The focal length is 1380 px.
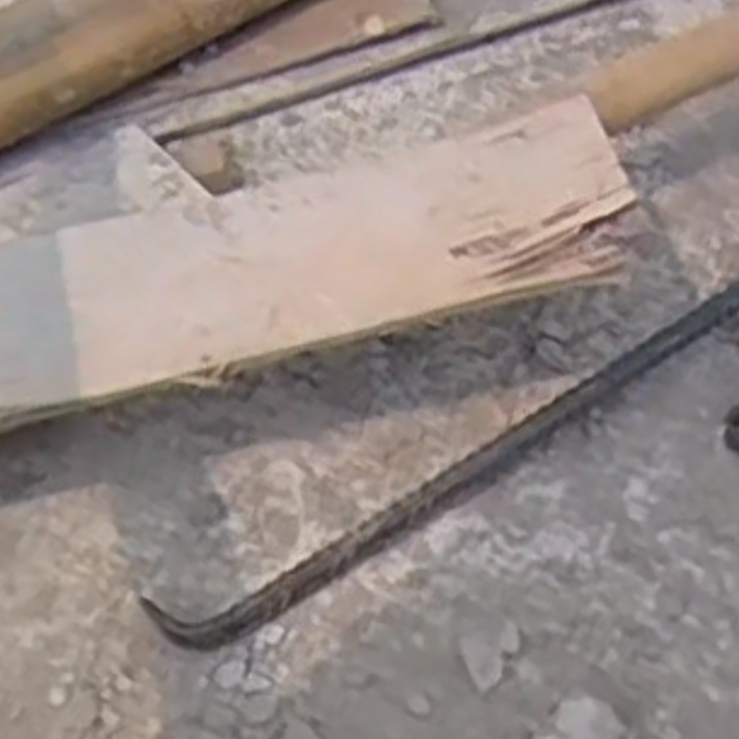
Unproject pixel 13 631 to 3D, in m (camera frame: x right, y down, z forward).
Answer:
(-0.232, 0.168, 0.932)

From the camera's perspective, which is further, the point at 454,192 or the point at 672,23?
the point at 672,23

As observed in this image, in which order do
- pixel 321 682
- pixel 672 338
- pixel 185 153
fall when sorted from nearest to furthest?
1. pixel 321 682
2. pixel 672 338
3. pixel 185 153

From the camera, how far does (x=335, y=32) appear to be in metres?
1.25

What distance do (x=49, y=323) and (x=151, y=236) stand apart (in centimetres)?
9.6

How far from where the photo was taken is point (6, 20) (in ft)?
3.96

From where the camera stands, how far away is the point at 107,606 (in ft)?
3.07

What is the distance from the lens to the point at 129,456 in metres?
1.01

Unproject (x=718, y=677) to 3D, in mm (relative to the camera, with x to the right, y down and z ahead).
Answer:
(214, 187, 866)

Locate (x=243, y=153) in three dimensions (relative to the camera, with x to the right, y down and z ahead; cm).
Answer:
(-11.2, -19.2, 121.8)

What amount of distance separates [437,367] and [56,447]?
0.28 meters

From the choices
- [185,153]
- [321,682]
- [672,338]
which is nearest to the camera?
[321,682]

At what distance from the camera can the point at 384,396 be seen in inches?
40.24

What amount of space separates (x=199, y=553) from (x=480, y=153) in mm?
338

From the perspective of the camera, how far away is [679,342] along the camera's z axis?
997mm

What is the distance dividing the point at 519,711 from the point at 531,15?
0.68 metres

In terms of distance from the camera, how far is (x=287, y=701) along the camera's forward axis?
0.88 m

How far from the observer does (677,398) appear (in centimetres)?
101.1

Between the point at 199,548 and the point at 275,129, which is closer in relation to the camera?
the point at 199,548

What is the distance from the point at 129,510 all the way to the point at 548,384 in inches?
12.33

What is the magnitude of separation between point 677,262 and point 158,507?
44.2 centimetres

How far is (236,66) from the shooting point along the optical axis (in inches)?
48.65

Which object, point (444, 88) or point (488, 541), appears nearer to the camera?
point (488, 541)
